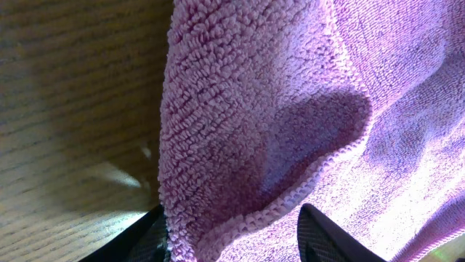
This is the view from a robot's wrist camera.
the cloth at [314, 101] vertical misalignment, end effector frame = Up 42 mm.
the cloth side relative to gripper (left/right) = Right.
